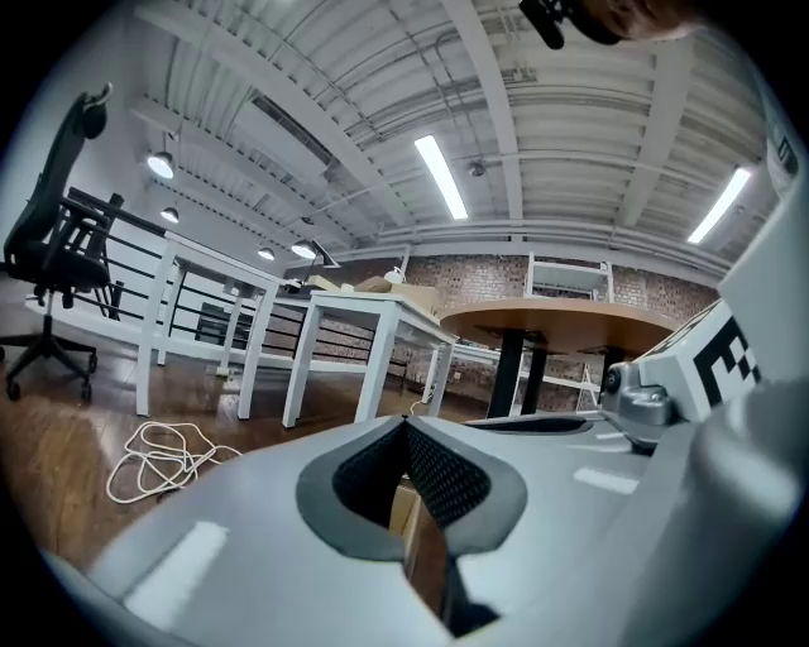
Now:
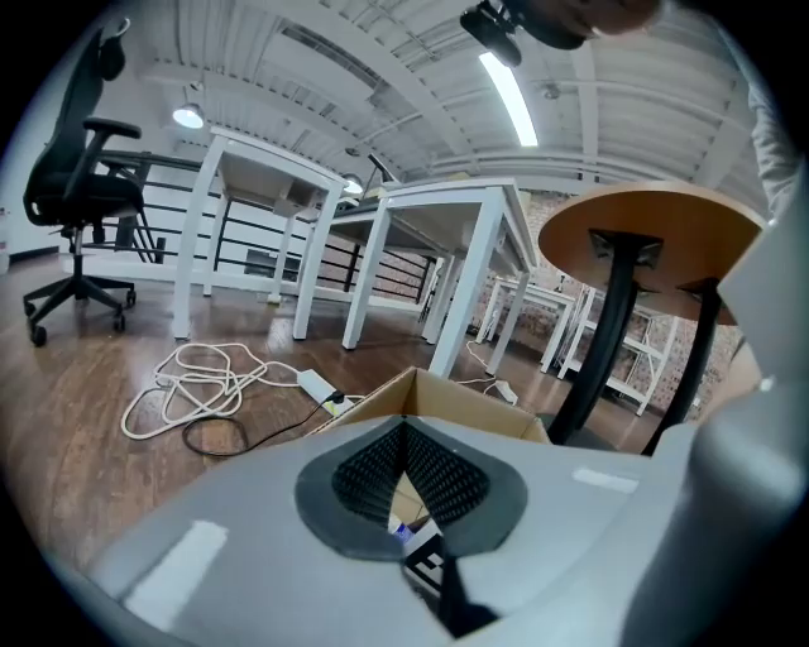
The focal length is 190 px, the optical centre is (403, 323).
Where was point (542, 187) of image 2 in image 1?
[476, 252]
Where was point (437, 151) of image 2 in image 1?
[384, 221]
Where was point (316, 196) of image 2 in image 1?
[258, 290]
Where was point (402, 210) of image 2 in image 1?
[327, 308]
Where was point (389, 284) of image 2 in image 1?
[338, 349]
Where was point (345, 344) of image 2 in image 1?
[285, 423]
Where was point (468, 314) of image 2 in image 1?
[375, 401]
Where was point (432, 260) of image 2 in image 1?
hidden
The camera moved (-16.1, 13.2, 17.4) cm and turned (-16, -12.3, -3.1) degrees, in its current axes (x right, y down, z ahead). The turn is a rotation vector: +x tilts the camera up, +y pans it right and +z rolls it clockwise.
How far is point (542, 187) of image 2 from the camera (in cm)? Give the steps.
Match in image 1: (476, 252)
Lens distortion: too large to triangulate
Estimated depth ≈ 206.4 cm
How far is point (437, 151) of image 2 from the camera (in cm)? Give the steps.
Match in image 1: (384, 221)
Lens distortion: too large to triangulate
Estimated depth ≈ 272.6 cm
